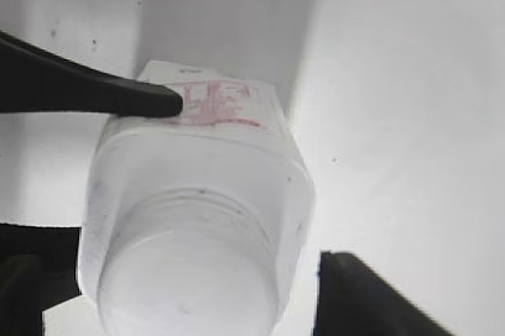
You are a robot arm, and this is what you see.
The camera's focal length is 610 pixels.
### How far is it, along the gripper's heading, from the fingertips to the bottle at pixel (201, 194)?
3 cm

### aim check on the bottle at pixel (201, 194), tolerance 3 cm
Yes

